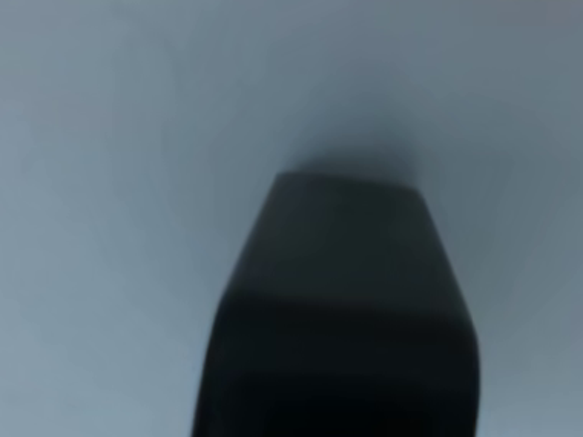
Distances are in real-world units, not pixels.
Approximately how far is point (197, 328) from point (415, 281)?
0.304 feet

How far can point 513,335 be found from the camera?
0.714 ft

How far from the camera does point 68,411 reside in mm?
227

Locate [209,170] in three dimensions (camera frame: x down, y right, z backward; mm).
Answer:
(-11, -19, -214)

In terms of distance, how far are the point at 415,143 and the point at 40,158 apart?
0.09m

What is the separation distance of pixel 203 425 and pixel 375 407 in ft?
0.08

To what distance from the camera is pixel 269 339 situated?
124 millimetres

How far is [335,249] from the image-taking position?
0.496 feet

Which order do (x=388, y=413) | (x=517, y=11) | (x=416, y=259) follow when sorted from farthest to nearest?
(x=517, y=11) → (x=416, y=259) → (x=388, y=413)

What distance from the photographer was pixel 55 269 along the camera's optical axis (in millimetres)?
221

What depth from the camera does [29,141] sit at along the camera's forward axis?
21.5 cm

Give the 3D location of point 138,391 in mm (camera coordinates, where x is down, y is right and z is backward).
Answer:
(43, -38, -225)

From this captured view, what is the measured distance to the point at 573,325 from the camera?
21.6cm

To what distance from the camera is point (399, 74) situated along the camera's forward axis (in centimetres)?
20.8

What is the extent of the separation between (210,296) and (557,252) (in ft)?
0.27

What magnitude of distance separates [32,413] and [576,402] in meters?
0.13

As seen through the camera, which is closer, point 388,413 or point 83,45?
point 388,413

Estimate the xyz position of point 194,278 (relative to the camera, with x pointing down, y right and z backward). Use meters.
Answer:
(0.014, -0.023, -0.219)

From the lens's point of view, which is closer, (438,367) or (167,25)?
(438,367)

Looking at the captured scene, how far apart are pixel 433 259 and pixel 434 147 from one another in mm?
63

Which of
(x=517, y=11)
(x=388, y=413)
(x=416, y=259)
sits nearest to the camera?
(x=388, y=413)

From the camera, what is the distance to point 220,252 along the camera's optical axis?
21.7 centimetres

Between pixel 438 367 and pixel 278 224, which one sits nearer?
pixel 438 367
